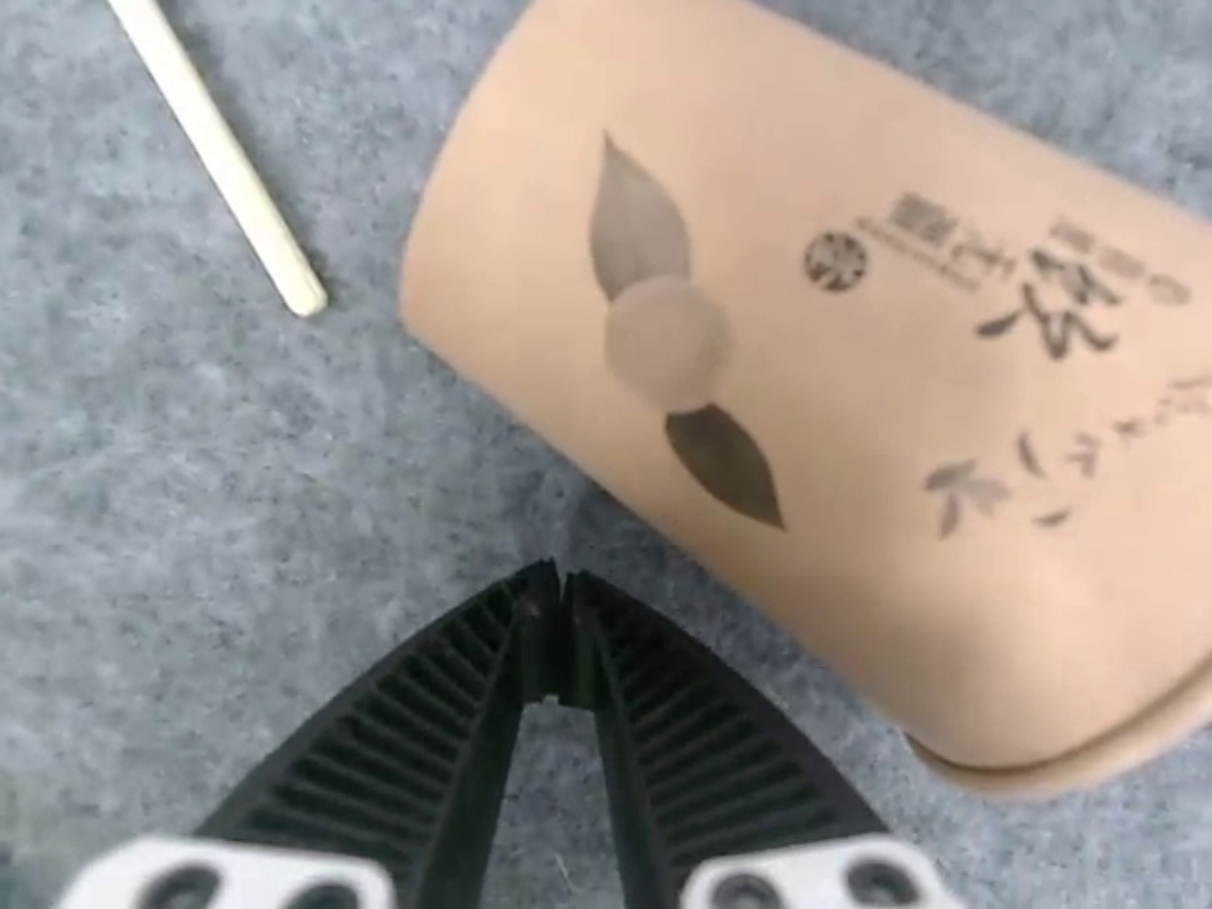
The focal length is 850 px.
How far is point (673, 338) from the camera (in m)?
0.08
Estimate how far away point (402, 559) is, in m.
0.13
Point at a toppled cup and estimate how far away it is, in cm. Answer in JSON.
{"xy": [853, 379], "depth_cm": 7.9}
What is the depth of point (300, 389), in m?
0.13
